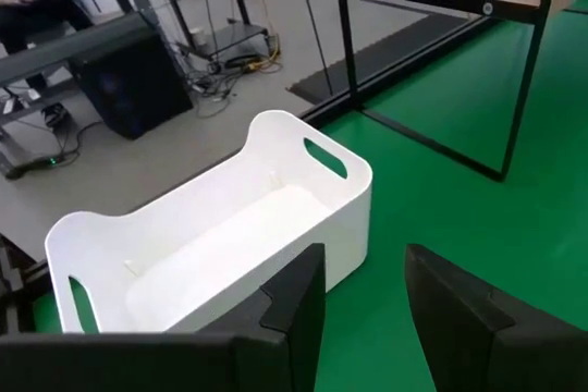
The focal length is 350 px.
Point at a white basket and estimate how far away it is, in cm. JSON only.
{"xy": [217, 245], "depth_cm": 30.6}
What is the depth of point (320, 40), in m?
2.853
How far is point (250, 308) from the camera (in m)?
0.065
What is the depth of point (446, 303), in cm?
7.5
